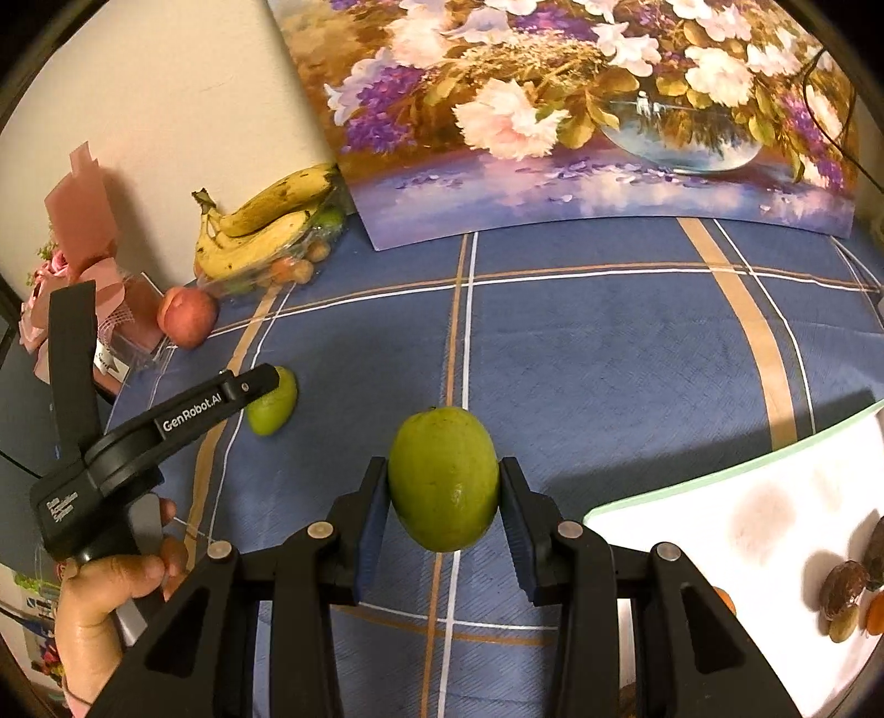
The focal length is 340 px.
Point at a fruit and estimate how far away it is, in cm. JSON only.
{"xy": [443, 477], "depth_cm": 9.7}
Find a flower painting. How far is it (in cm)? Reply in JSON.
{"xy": [464, 115], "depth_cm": 20.1}
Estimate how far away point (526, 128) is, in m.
0.20
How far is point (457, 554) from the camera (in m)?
0.16
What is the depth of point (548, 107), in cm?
18.3
